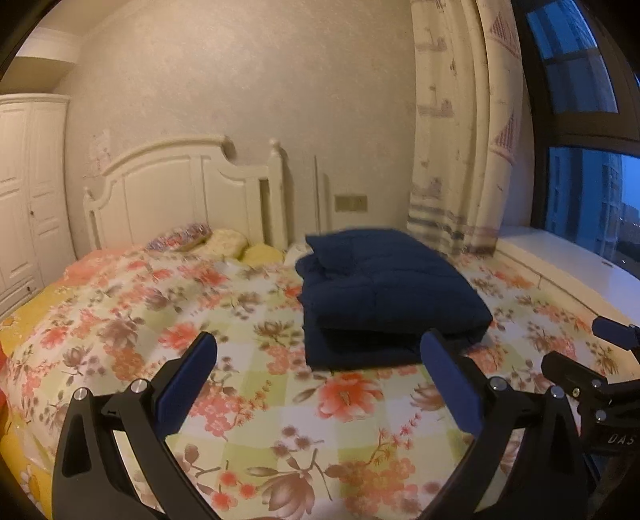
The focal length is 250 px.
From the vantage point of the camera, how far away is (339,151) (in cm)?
120.7

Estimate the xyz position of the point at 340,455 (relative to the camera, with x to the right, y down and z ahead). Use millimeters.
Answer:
(20, 184, 185)

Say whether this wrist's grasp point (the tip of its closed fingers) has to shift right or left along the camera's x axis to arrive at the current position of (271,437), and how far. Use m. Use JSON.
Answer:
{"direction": "left", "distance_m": 0.048}

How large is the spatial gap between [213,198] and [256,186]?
0.255m

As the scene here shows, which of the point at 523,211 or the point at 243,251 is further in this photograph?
the point at 243,251

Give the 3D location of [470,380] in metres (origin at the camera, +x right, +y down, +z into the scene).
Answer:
(0.052, 0.040, 0.066)

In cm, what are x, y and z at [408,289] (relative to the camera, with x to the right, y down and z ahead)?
(10.6, 3.1, 28.0)

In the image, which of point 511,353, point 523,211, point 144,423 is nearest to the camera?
point 144,423

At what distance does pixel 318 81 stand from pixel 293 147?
0.407 meters

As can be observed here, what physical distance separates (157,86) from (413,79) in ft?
5.155

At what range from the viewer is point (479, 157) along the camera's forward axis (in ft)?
1.847

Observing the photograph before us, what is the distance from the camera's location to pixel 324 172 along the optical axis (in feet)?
4.092

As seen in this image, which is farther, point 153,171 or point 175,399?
point 153,171

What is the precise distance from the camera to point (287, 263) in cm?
110.9

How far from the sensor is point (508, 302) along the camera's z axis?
1.332 feet

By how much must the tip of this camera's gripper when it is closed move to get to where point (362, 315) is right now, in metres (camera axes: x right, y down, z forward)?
(0.047, 0.022, 0.133)

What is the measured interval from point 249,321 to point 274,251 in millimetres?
838

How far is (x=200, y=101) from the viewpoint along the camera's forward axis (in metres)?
1.081

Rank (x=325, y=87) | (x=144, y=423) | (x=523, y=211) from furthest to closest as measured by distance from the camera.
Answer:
(x=325, y=87), (x=523, y=211), (x=144, y=423)

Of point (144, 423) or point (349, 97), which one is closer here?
point (144, 423)

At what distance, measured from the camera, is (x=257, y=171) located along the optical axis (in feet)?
3.905

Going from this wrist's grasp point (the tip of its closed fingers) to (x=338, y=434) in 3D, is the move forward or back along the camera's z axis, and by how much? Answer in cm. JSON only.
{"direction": "forward", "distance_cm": 7.8}

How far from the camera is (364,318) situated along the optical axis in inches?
10.37

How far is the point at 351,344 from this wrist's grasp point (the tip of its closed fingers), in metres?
0.178

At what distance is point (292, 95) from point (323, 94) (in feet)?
0.545

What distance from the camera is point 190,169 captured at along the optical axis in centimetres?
117.5

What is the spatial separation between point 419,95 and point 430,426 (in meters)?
1.248
